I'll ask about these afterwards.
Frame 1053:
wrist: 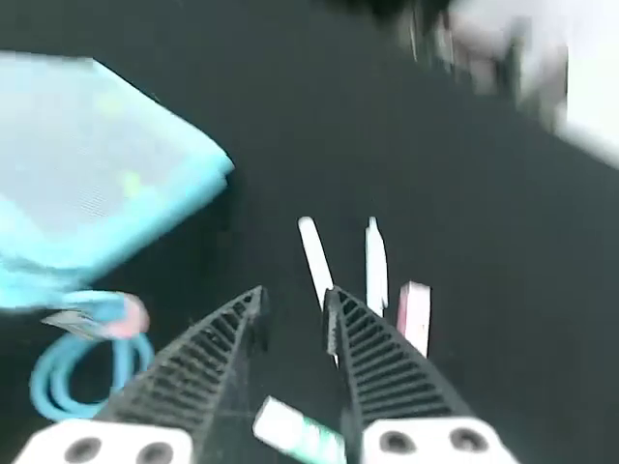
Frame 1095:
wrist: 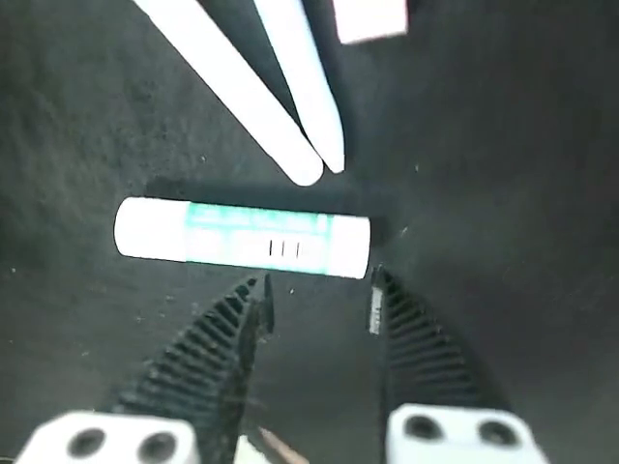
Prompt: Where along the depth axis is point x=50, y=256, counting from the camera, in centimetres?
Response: 17.1 centimetres

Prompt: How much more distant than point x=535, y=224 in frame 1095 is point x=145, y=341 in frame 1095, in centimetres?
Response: 4.2 centimetres

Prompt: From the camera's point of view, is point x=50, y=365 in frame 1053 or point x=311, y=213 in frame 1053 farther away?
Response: point x=311, y=213 in frame 1053

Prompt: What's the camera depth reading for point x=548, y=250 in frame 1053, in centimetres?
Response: 35.0 centimetres

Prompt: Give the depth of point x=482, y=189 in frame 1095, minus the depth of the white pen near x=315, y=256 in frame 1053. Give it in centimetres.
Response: -15.5 centimetres

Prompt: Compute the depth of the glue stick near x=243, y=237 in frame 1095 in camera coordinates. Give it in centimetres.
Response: 14.5 centimetres

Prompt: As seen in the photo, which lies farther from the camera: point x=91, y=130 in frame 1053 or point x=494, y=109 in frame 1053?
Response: point x=494, y=109 in frame 1053

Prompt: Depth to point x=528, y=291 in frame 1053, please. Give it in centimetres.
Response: 33.0 centimetres

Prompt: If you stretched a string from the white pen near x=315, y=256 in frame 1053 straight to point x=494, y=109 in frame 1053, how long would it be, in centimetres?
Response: 23.5 centimetres

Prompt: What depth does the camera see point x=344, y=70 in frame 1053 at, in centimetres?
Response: 37.9 centimetres

